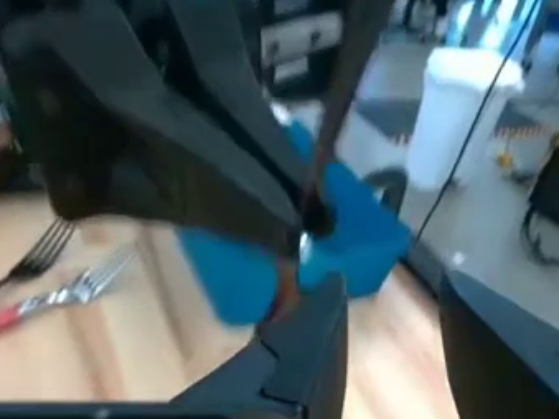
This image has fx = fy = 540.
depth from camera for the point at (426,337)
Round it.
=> 48 centimetres
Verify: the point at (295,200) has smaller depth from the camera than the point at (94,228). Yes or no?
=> yes
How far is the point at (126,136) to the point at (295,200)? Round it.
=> 5 centimetres
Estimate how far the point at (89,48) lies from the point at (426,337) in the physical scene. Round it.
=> 42 centimetres
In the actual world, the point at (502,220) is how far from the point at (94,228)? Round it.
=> 219 centimetres
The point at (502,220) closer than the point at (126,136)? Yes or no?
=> no
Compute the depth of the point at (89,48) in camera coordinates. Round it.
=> 14 centimetres
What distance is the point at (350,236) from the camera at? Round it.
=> 57 centimetres
